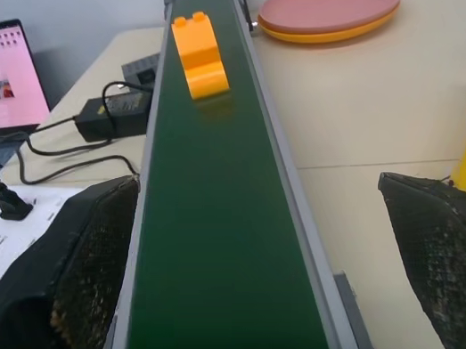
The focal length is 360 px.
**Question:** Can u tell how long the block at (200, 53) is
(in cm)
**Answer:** ~6.9 centimeters.

